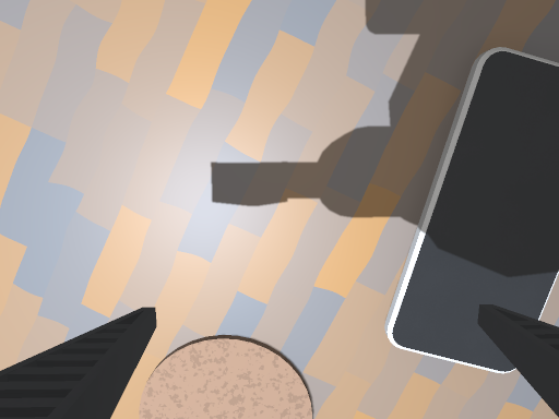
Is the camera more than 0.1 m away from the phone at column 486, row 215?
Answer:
Yes.
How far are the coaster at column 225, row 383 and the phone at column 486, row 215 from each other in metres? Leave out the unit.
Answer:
0.15
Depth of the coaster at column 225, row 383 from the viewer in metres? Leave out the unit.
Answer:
0.20
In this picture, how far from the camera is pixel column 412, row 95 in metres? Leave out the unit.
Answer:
0.18
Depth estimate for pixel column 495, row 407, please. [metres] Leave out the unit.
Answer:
0.21
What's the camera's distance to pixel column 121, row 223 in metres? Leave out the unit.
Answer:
0.19
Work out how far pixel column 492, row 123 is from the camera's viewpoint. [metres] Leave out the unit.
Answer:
0.18
